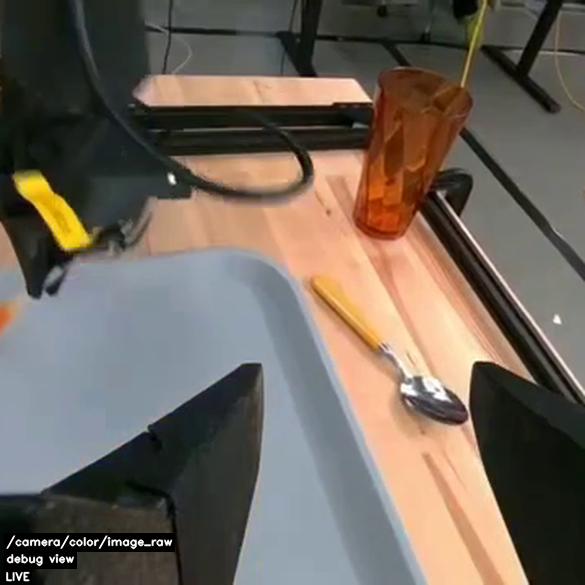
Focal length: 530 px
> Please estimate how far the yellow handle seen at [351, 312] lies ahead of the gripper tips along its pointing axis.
approx. 35 centimetres
